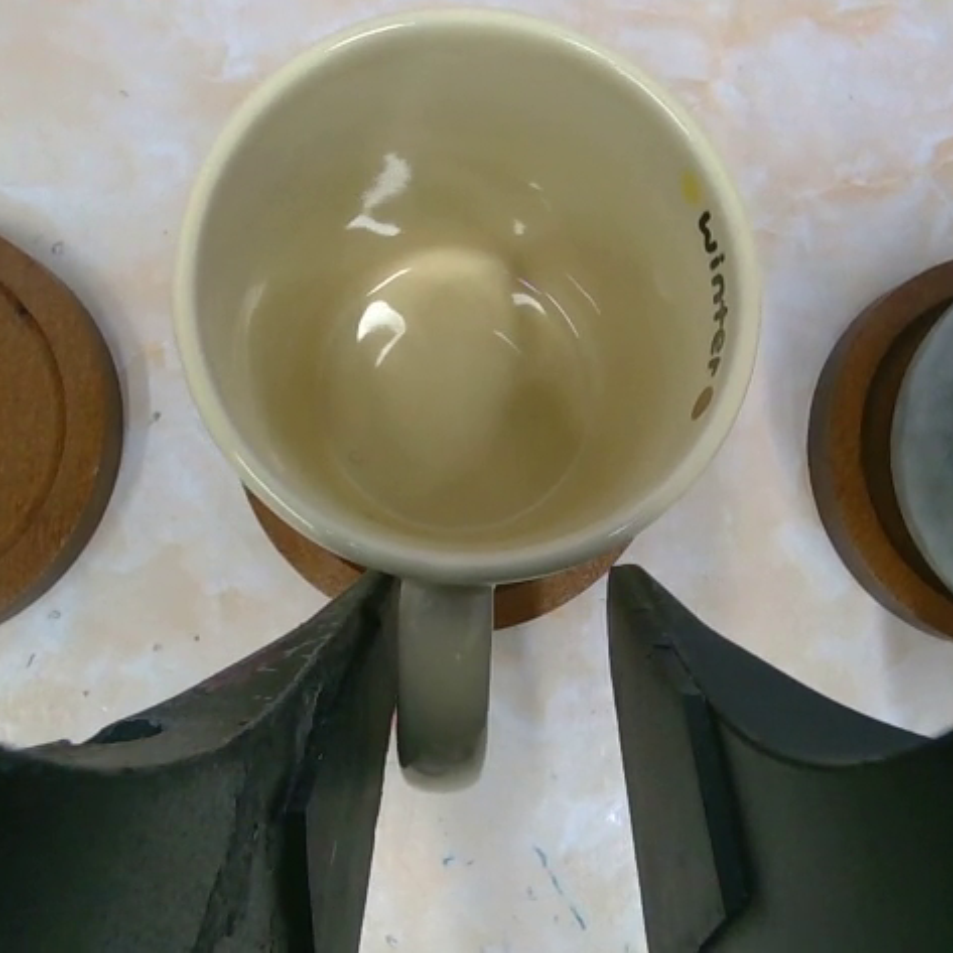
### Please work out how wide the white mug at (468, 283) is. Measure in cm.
I'd say 7.8 centimetres.

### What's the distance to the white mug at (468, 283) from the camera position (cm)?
Depth: 15.6 centimetres.

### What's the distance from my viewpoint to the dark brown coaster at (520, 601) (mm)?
Estimated at 198 millimetres.

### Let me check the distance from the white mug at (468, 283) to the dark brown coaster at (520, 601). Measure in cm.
The distance is about 8.2 centimetres.

